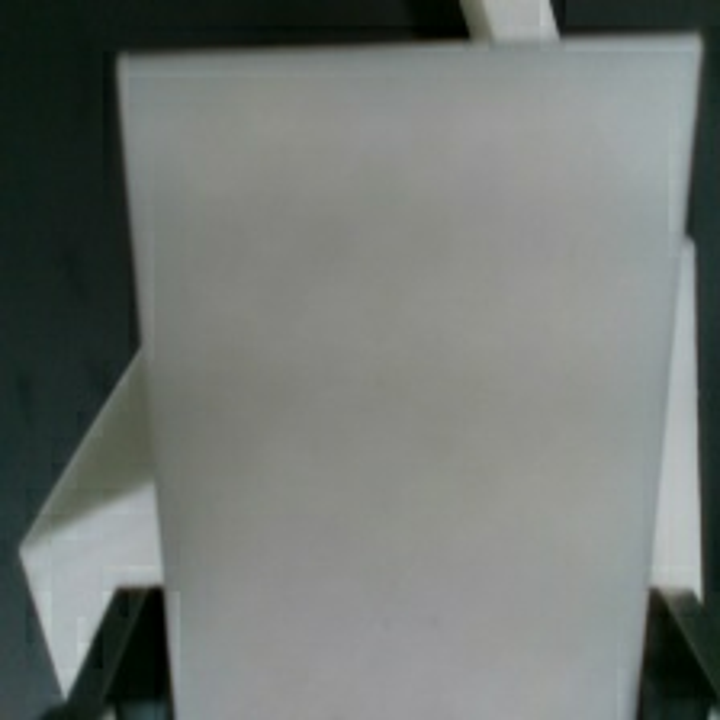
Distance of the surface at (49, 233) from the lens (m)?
0.211 m
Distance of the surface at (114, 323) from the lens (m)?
0.219 m
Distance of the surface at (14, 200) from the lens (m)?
0.208 m
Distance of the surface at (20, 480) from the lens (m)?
0.228 m
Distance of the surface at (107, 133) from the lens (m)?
0.206 m
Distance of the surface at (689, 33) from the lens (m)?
0.213 m
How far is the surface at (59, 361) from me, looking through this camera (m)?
0.220 m
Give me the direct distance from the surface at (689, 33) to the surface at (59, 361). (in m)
0.279 m
